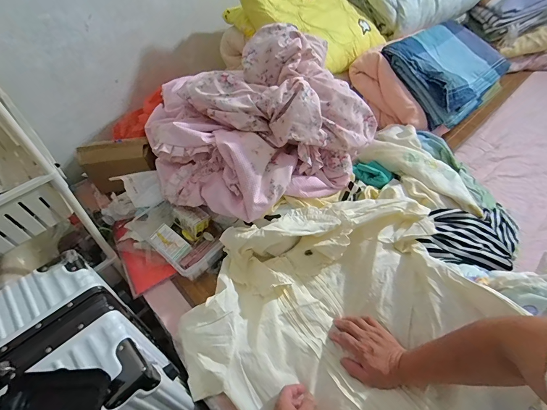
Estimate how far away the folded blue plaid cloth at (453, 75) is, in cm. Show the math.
Edges: (404, 38), (457, 124)
Physical size ~ 29.9 cm
Size in the image = sqrt((457 - 404)**2 + (124 - 38)**2) = 101 px
Focal length ~ 300 px
Depth = focal length * physical size / size in the image = 300 * 29.9 / 101 = 88.8 cm
